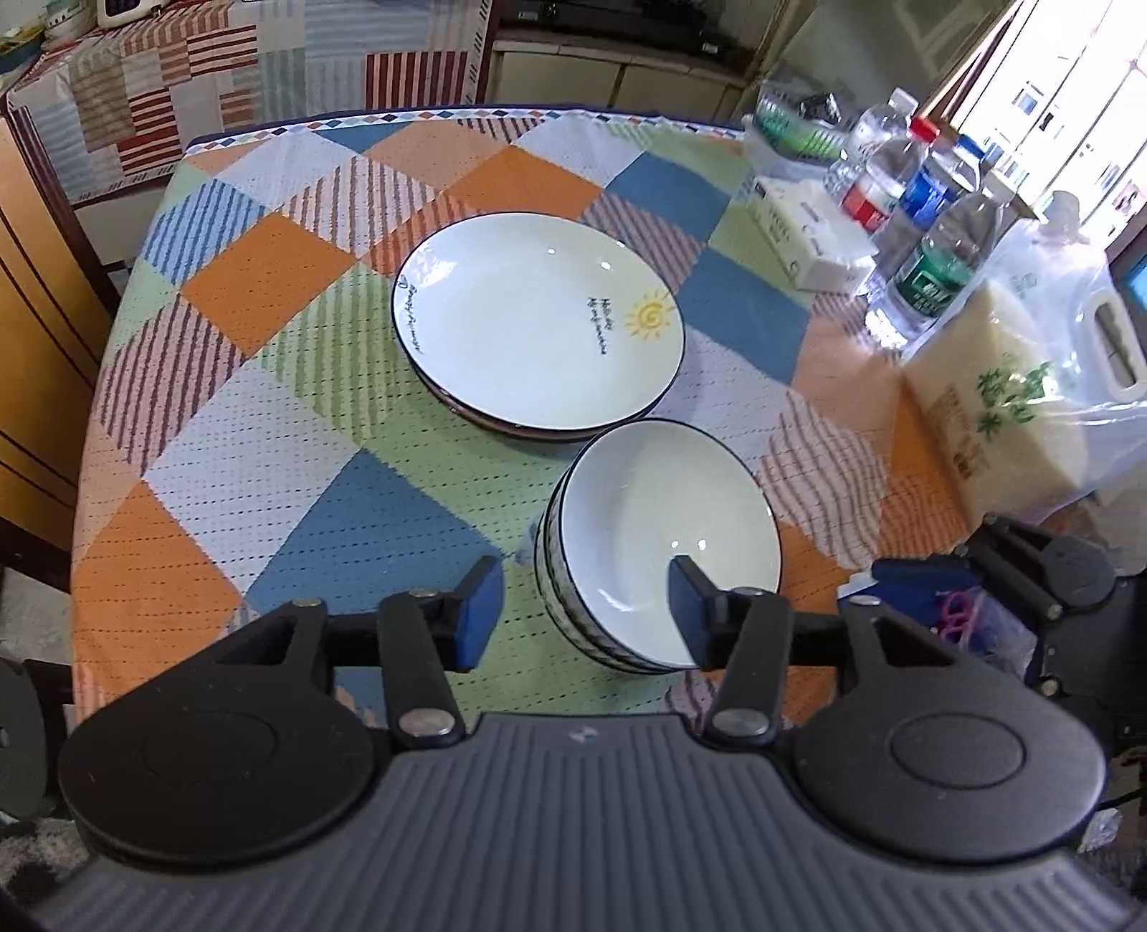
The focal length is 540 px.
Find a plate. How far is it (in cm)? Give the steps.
Location: (531, 318)
Edges: (392, 296), (683, 351)
Size in the image = √((683 - 392)² + (351 - 296)²) = 296 px
Actual size ≈ 20.1 cm
Distance from the camera = focal length × actual size / size in the image = 540 × 20.1 / 296 = 36.7 cm
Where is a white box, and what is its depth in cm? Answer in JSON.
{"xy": [826, 250], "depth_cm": 47.5}
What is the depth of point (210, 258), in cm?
37.5
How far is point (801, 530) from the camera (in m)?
0.37
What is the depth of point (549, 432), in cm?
30.4
